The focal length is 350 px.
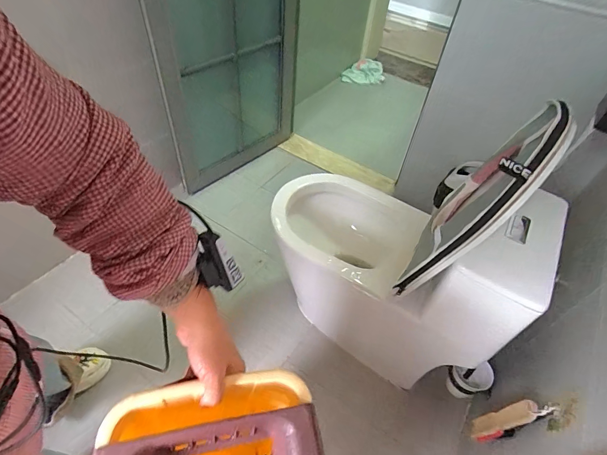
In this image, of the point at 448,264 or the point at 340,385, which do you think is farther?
the point at 340,385

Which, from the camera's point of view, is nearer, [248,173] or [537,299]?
[537,299]

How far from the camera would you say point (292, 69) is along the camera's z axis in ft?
5.874

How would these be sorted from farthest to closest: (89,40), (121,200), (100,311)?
(100,311)
(89,40)
(121,200)

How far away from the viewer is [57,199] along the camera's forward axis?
29.2 cm

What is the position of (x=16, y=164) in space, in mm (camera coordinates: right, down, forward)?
(-201, -44, 247)

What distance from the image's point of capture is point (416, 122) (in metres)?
2.060

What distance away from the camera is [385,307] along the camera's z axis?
0.868 m

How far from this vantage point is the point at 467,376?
0.983 m

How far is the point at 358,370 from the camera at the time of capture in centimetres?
111.8

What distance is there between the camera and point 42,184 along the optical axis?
0.276 metres

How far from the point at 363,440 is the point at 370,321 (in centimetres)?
34.7

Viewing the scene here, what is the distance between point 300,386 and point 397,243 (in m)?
0.754

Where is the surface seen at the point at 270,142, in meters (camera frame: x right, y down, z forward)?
(-0.177, -0.459, 1.903)

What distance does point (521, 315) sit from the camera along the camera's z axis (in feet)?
2.106

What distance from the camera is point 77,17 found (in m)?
1.056

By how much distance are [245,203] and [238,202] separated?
1.24 inches

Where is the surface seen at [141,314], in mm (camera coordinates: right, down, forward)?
(-567, 303, 1235)

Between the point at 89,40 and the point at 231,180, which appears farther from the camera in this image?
the point at 231,180

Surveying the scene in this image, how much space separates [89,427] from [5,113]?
112.4 cm

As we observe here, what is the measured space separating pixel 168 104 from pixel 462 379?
130.8cm

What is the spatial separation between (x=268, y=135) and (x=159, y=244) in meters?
1.667

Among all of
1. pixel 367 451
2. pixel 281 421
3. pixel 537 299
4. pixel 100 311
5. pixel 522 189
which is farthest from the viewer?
pixel 100 311
